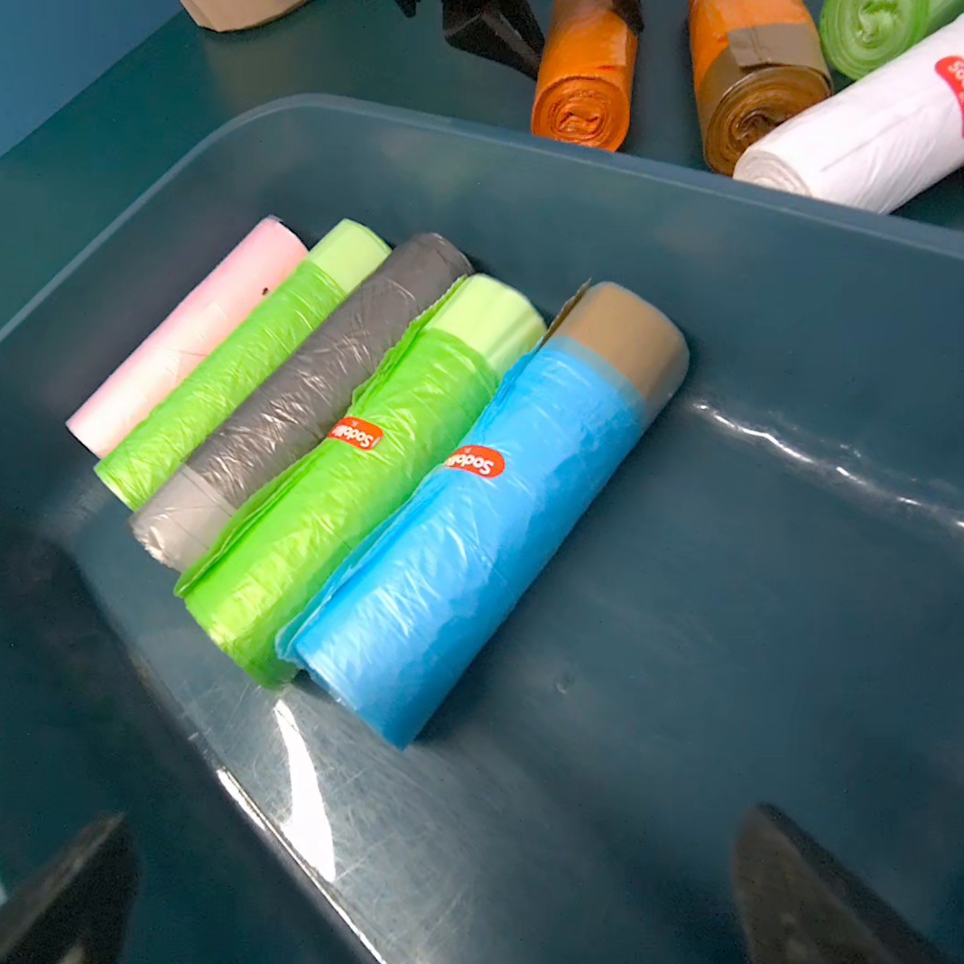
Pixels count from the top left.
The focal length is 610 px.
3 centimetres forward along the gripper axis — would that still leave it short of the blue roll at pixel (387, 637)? yes
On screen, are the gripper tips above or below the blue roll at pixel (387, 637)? below
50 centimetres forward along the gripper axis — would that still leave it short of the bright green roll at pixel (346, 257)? no
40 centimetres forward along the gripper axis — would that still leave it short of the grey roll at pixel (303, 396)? no
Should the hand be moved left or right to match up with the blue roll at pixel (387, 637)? left
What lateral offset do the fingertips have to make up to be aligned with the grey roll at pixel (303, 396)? 4.5 centimetres left
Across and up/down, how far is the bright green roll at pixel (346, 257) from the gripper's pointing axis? 3.3 centimetres left, 6.4 centimetres up
